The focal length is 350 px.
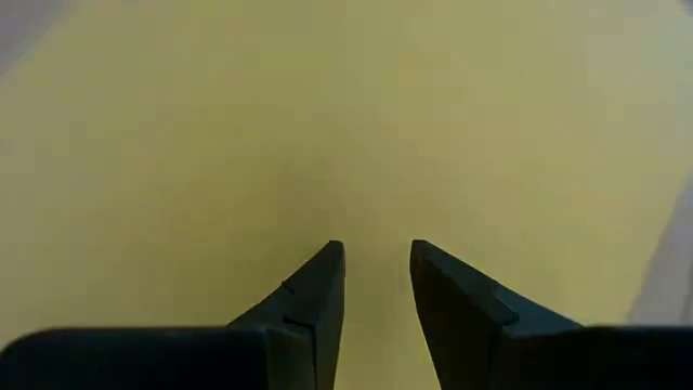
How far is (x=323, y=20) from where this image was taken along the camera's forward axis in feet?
0.392

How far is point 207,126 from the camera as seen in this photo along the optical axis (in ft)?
0.349

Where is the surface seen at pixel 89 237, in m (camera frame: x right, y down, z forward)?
(-0.072, 0.011, 0.096)

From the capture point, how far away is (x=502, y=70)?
0.142m

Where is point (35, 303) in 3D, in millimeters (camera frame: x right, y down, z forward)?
(-83, 28, 92)

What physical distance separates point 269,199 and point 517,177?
99 mm

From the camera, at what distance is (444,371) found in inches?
3.10

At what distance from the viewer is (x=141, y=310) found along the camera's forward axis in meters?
0.099

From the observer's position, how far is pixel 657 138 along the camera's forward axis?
169 millimetres

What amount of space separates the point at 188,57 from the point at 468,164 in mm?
103

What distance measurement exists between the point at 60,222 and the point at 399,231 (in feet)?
0.331

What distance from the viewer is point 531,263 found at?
0.142 m

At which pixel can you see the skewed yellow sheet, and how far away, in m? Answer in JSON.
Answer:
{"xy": [217, 129], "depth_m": 0.107}

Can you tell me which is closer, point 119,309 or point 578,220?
point 119,309

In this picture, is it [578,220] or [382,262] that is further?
[578,220]

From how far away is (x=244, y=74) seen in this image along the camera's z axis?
0.363ft

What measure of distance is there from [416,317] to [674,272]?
0.462ft

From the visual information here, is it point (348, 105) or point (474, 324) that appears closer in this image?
point (474, 324)
